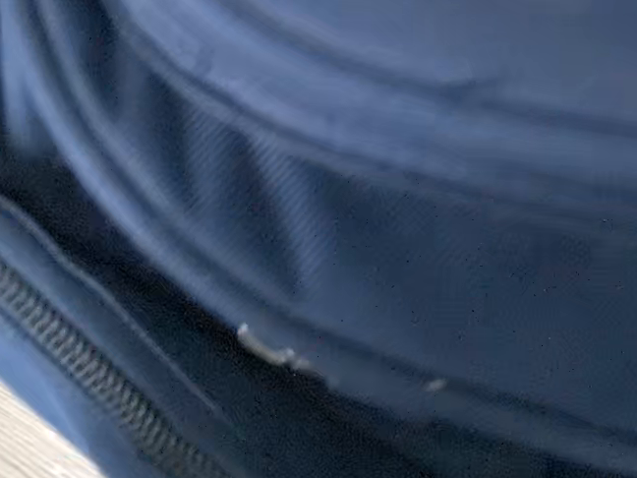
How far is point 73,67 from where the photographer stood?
90 mm

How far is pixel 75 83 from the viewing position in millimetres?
90

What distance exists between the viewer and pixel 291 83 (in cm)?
8.6

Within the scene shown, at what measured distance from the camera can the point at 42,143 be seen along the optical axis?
96 millimetres

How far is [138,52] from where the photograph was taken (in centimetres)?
9.1

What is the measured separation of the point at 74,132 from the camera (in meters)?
0.090

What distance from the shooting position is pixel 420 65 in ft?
0.279

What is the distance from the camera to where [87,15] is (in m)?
0.090
